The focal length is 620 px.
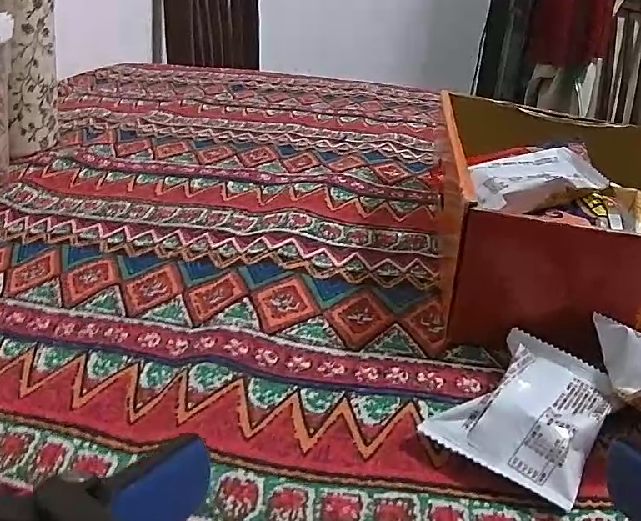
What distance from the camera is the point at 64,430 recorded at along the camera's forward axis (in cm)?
22.1

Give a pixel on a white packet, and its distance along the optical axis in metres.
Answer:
[528, 422], 0.214 metres

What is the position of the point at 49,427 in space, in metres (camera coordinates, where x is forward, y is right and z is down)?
(0.222, -0.108, 0.063)

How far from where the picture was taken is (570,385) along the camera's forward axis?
238 millimetres

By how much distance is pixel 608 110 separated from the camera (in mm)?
1615

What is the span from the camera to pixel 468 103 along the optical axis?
1.461 ft

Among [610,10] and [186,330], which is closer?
[186,330]

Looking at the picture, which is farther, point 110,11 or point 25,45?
point 110,11

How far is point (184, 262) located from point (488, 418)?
19.1 centimetres

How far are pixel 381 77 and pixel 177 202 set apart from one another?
1.730 meters

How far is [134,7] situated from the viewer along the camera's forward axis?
84.2cm

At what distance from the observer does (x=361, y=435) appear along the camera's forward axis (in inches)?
9.10

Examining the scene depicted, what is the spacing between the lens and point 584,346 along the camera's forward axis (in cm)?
27.5

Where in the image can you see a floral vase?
[19,45]

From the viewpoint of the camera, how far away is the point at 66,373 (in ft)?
0.822

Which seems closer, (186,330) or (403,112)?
(186,330)

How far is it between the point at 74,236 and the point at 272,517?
231mm

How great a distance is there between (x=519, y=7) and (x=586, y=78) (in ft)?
1.134

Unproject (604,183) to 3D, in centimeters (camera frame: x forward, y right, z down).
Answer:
(31.4, 15.4, -4.3)
